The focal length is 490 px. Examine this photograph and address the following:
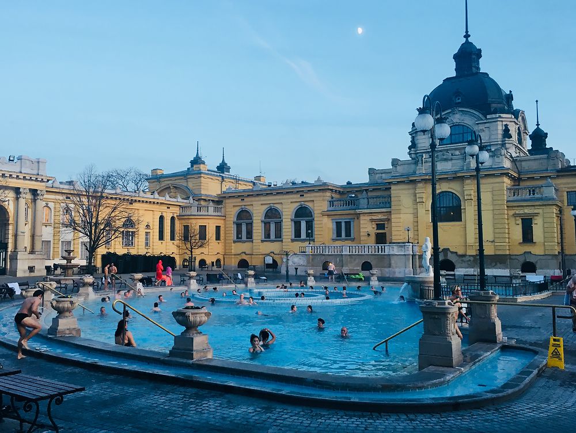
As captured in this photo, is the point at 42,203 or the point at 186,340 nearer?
the point at 186,340

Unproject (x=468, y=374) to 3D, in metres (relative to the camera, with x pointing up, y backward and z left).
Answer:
(-3.10, -9.55, -3.54)

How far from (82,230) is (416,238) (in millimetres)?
31298

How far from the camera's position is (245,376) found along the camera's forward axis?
9.08 meters

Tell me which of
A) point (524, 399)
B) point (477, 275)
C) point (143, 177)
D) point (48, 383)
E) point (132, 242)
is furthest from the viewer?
point (143, 177)

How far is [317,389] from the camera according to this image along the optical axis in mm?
8320

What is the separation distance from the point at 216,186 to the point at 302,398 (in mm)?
57684

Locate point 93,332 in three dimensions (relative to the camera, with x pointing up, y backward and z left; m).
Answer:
(-4.04, -16.97, 6.78)

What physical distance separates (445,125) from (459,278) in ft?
85.5

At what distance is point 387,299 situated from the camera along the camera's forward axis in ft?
87.7

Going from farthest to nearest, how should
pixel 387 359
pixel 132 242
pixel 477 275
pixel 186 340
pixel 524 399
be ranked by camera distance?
1. pixel 132 242
2. pixel 477 275
3. pixel 387 359
4. pixel 186 340
5. pixel 524 399

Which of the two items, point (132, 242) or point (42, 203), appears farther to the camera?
point (132, 242)

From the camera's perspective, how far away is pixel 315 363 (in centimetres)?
1248

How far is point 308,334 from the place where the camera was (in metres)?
16.7

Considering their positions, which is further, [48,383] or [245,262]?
[245,262]

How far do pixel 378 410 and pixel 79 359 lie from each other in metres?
6.52

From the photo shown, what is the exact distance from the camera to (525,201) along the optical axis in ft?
129

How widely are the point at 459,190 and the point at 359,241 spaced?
10945 millimetres

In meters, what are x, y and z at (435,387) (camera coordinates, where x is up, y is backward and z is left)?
(-2.99, -8.51, -2.57)

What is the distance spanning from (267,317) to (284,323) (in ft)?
6.03

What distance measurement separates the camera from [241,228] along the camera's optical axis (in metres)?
56.4

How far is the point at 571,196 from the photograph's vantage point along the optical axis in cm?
4166

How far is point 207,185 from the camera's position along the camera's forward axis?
62.2 meters
